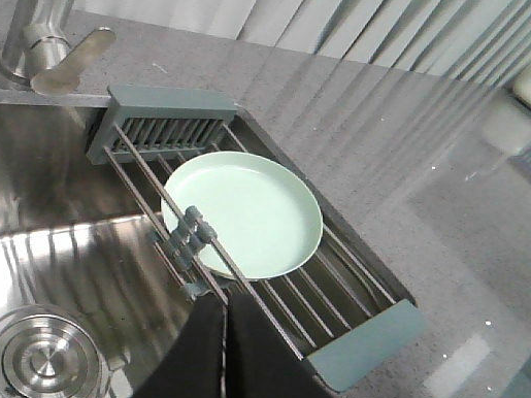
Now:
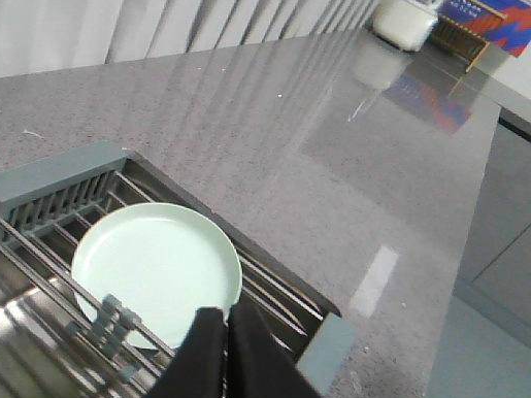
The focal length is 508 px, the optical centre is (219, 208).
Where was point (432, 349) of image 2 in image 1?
[517, 372]
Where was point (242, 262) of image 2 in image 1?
[325, 230]
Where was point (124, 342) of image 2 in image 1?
[196, 257]
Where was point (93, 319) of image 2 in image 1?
[172, 228]
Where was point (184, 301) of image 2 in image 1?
[258, 245]
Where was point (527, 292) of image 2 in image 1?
out of view
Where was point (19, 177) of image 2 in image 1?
[139, 93]
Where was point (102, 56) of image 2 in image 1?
[235, 32]
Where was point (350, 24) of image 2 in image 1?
[488, 78]
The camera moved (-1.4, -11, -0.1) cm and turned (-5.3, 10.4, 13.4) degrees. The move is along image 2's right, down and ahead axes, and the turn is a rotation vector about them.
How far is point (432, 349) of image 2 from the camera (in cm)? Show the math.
Same point in image 1: (517, 372)
Lens distortion: small
Without the rotation = (517, 372) rotated by (5.3, -10.4, -13.4) degrees = (421, 255)
Disparity in y = 255 - 349 = -94 px
Pixels from centre = 255 - 208 = 47 px
Depth = (focal length * move down - pixels from centre * move ahead) / disparity = (508 * (-11) - 47 * (-0.1)) / (-94) = (-5588 - (-4.7)) / (-94) = -5583.3 / (-94) = 59.4 cm
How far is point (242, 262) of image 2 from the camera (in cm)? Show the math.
Same point in image 1: (325, 230)
Lens distortion: small
Without the rotation = (325, 230) rotated by (5.3, -10.4, -13.4) degrees = (229, 169)
Disparity in y = 169 - 262 = -93 px
Pixels from centre = 169 - 208 = -39 px
Depth = (focal length * move down - pixels from centre * move ahead) / disparity = (508 * (-11) - (-39) * (-0.1)) / (-93) = (-5588 - 3.9) / (-93) = -5591.9 / (-93) = 60.1 cm
